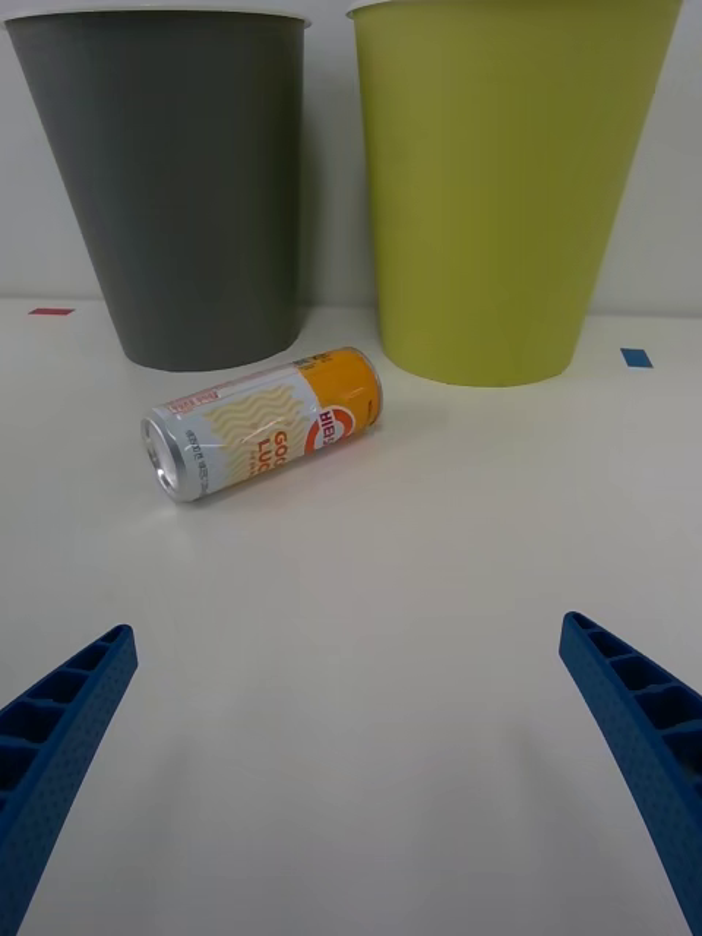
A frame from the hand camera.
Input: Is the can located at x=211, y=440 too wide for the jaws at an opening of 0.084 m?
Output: no
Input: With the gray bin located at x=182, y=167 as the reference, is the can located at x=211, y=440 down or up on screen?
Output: down
